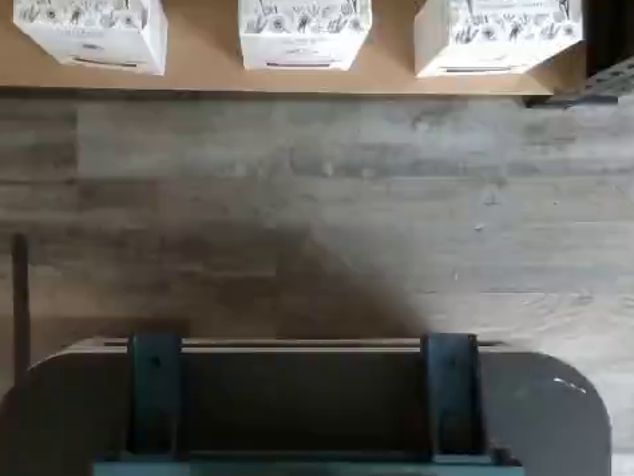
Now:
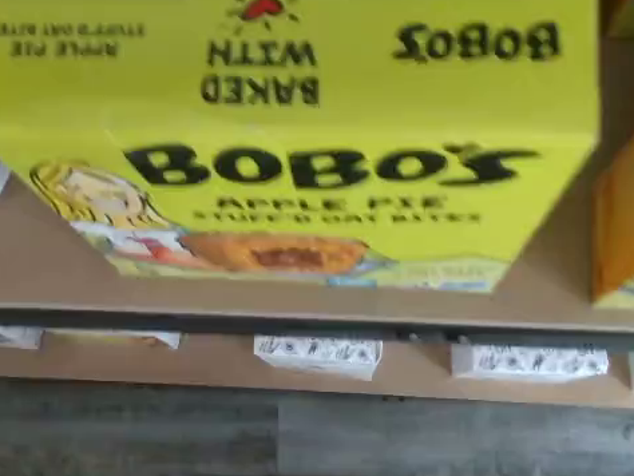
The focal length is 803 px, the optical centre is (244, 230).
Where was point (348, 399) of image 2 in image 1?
[148, 102]
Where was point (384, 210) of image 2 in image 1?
out of view
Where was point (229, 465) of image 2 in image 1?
[28, 172]
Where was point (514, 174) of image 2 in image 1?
out of view
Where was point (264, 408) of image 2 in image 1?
[62, 115]
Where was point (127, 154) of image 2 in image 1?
out of view
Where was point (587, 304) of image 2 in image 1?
out of view
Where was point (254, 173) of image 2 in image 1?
out of view
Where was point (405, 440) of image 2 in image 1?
[205, 140]
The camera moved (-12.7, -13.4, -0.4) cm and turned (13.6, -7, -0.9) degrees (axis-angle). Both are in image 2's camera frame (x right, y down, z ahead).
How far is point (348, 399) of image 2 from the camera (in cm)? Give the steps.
Match in image 1: (148, 102)
Lens distortion: small
Corrected for the turn = (148, 102) rotated by (-13.6, 7, 0.9) degrees = (248, 294)
Disparity in y = 294 − 399 = -105 px
Pixels from centre = 294 − 230 = 64 px
Depth = (focal length × move down − pixels from centre × move ahead) ÷ disparity = (803 × (-13.4) − 64 × (-0.4)) ÷ (-105) = (-10760.2 − (-25.6)) ÷ (-105) = -10734.6 ÷ (-105) = 102.2 cm
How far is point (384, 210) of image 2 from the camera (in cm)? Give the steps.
Match in image 1: out of view, so can't triangulate
Estimated depth ≈ 23.7 cm
